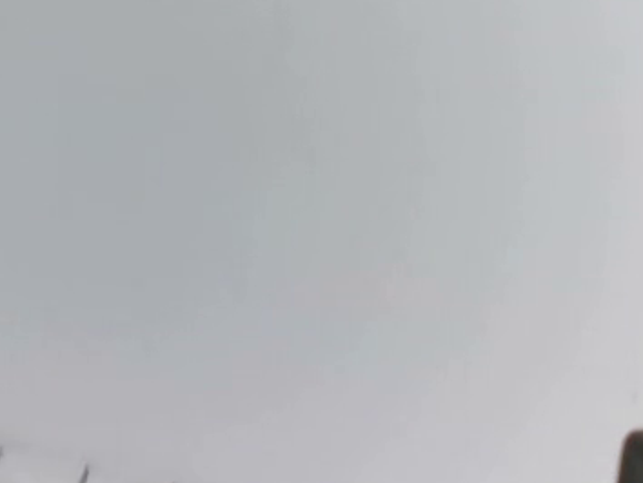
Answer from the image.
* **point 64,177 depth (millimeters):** 563
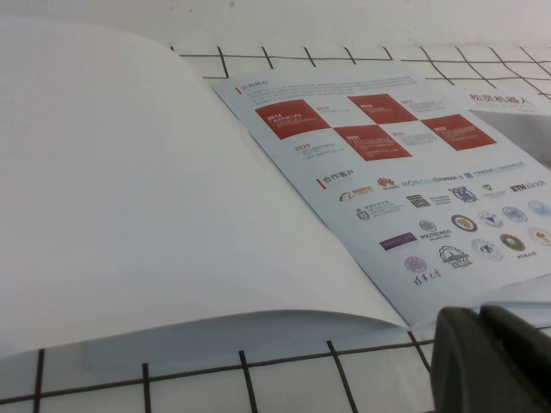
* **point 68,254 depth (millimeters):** 301
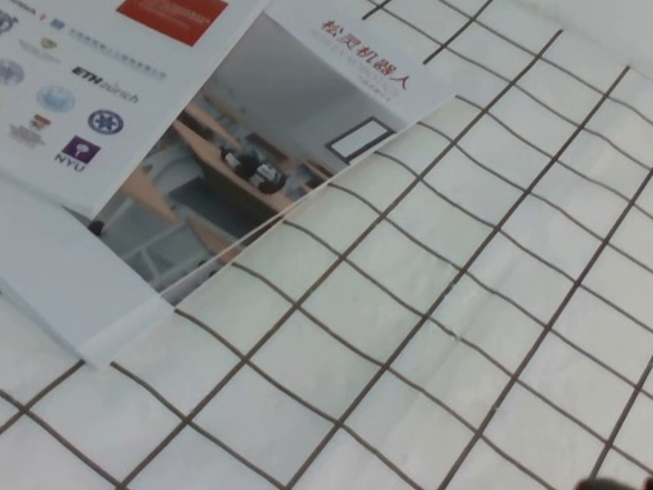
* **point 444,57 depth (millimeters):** 573
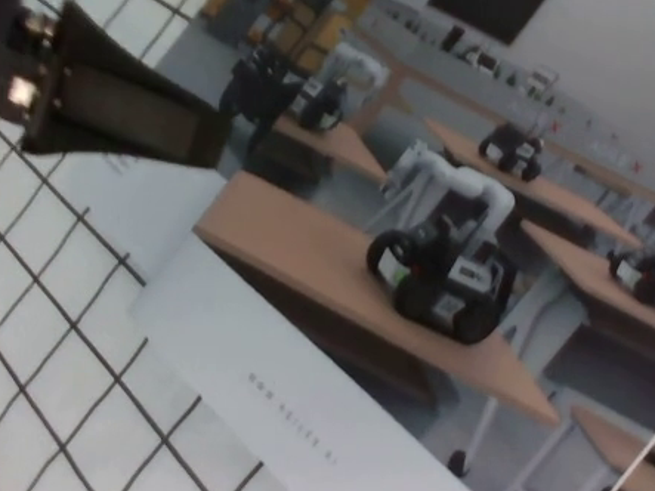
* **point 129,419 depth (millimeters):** 404
